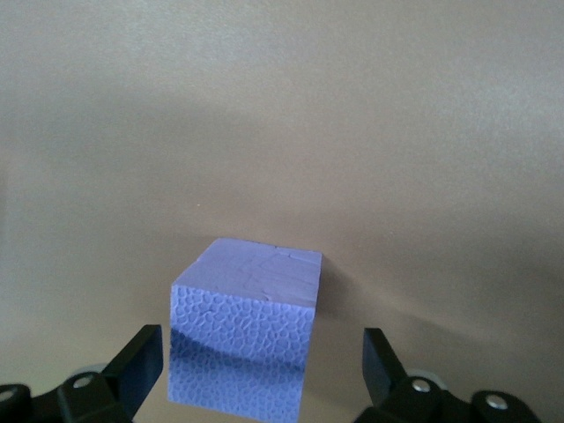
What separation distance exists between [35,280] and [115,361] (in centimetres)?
14.8

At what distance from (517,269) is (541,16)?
0.12m

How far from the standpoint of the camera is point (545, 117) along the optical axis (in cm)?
16.0

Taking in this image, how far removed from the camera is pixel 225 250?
178mm

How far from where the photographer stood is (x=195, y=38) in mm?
173

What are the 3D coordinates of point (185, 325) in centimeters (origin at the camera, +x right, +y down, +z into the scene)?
(-4.1, 4.5, 13.9)

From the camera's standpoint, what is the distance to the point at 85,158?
0.20 meters

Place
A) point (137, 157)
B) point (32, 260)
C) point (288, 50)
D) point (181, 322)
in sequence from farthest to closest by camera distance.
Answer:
point (32, 260) > point (137, 157) > point (288, 50) > point (181, 322)

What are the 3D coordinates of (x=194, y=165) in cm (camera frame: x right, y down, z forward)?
(-5.0, -2.8, 18.9)

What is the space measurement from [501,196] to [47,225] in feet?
0.86

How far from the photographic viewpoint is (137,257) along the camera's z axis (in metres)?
0.21

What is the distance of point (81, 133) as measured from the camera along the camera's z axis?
0.19 m

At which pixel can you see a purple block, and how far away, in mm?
(245, 338), 137 mm

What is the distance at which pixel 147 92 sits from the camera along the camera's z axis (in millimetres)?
183

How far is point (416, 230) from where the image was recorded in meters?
0.18

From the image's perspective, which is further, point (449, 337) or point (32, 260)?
point (32, 260)

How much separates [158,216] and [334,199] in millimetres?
102

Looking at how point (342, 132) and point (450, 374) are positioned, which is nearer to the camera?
point (342, 132)
